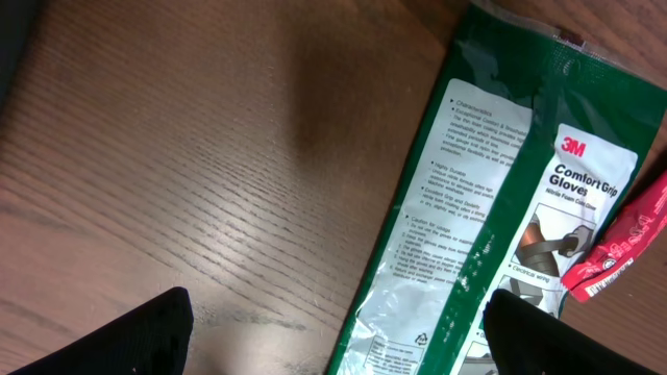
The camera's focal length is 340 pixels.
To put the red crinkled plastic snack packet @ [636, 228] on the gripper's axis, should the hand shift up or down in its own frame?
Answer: down
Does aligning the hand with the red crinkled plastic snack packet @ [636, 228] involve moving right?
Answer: yep
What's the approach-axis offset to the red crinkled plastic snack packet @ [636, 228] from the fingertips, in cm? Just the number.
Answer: 10.0
